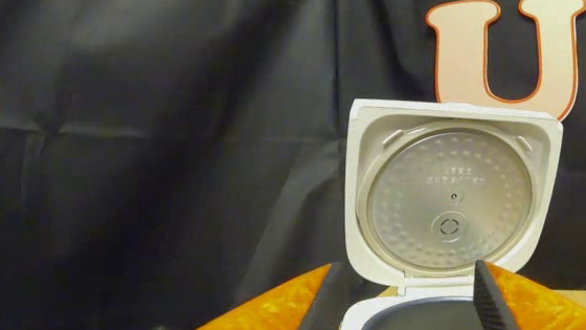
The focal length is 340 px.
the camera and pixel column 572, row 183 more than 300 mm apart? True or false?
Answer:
true
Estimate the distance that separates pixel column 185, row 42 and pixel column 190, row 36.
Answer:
The distance is about 19 mm.
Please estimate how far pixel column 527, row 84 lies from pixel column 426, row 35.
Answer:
About 281 mm apart.
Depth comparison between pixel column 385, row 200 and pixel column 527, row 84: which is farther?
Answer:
Pixel column 527, row 84 is the more distant one.
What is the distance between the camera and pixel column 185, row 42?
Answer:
600 mm.
